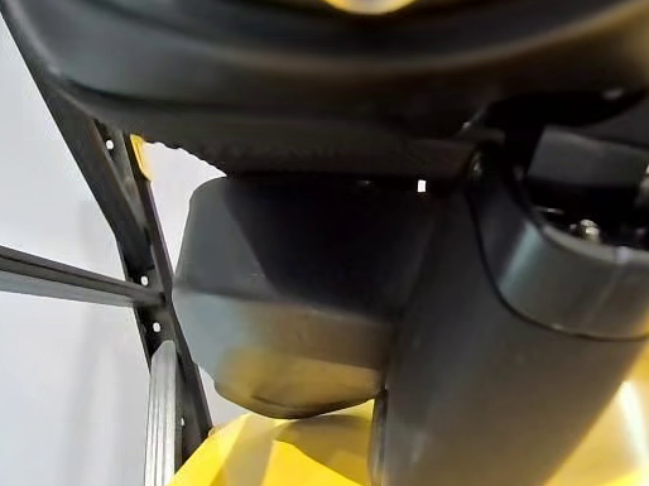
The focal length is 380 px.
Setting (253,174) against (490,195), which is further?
(253,174)

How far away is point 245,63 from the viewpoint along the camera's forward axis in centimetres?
5.3

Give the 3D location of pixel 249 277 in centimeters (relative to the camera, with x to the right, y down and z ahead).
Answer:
(-1.7, 0.8, 9.0)

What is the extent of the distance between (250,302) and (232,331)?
0.013 meters

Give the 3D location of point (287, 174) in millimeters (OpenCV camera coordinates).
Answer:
(-8, -15, 89)

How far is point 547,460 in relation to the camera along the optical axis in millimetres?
72

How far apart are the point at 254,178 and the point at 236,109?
3.2 centimetres

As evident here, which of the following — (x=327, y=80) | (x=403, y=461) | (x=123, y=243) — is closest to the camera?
(x=327, y=80)

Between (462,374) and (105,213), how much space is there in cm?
69.3

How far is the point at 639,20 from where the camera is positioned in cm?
4.0

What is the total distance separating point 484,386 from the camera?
0.059m

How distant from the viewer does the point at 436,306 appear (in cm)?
6.5

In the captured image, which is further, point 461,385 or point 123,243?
point 123,243

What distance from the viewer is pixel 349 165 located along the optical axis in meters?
0.080

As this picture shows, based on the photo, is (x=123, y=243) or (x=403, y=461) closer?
(x=403, y=461)

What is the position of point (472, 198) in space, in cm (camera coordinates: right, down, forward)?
(2.3, -0.7, 5.8)

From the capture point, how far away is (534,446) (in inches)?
2.67

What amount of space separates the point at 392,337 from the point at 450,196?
3.6 centimetres

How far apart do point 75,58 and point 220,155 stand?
0.084 feet

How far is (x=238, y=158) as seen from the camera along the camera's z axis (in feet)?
0.266

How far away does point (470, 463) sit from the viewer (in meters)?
0.073

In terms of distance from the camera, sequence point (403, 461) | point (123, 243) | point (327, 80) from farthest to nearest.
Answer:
point (123, 243) → point (403, 461) → point (327, 80)
